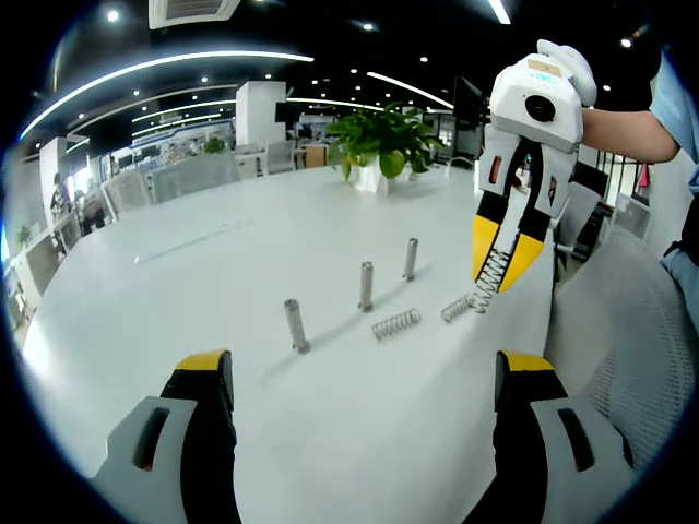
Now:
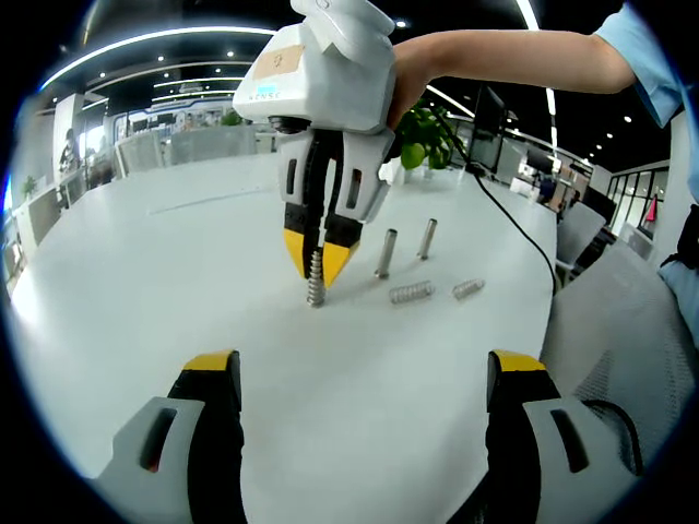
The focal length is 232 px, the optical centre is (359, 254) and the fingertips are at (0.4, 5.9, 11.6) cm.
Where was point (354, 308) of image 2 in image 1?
[339, 348]
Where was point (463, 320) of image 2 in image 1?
[453, 345]
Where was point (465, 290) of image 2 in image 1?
[455, 311]
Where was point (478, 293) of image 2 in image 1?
[469, 310]
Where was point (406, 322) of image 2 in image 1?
[392, 357]
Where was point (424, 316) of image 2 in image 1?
[413, 344]
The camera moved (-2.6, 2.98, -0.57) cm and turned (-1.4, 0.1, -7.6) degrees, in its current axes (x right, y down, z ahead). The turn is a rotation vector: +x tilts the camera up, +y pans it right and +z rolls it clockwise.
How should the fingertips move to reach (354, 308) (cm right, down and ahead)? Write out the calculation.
Same point in image 1: (339, 348)
Lens distortion: too large to triangulate
Depth by eye ≈ 21.5 cm
Right of the camera = (x − centre x) × depth ÷ focal length = (354 − 359) × 21.5 ÷ 232 = -0.5 cm
Down from the camera = (y − centre y) × depth ÷ focal length = (308 − 254) × 21.5 ÷ 232 = 5.0 cm
Offset = (right, down, depth) − fingertips = (-0.5, 5.0, 21.5) − (0.4, 5.9, 11.6) = (-0.9, -0.9, 9.9) cm
Between the fingers? no
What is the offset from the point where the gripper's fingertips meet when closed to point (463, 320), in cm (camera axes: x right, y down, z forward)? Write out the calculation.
Same point in image 1: (453, 345)
Lens distortion: too large to triangulate
Depth by eye ≈ 21.8 cm
Right of the camera ≈ 10.9 cm
Down from the camera ≈ 6.9 cm
Offset = (right, down, depth) − fingertips = (10.9, 6.9, 21.8) − (0.4, 5.9, 11.6) = (10.5, 1.0, 10.2) cm
Between the fingers? no
